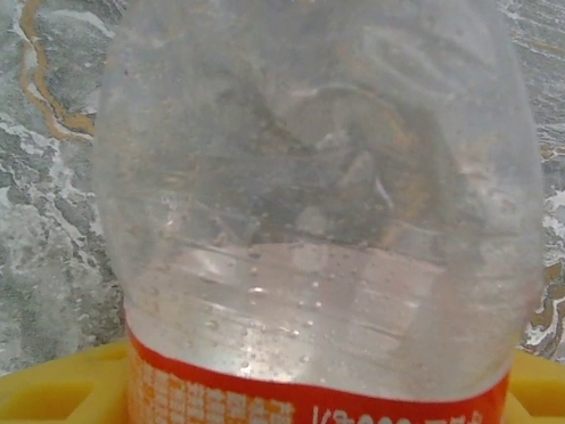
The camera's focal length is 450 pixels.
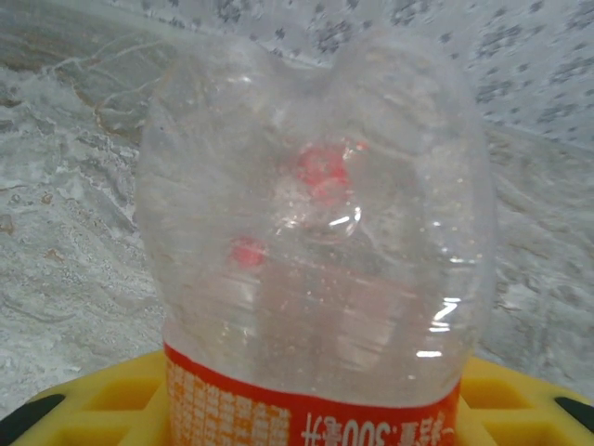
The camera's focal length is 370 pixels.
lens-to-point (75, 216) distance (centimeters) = 29.5
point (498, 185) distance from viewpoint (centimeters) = 47.5
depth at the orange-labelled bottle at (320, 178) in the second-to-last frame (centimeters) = 9.3
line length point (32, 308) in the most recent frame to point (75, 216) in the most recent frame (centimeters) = 7.6
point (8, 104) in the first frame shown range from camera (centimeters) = 9.4
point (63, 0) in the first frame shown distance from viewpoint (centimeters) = 9.4
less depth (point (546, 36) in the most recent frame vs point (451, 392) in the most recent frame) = point (451, 392) in the most recent frame
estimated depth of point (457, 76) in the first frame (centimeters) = 10.2
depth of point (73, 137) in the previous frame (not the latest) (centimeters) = 9.6
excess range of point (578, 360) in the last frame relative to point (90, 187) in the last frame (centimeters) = 12.3
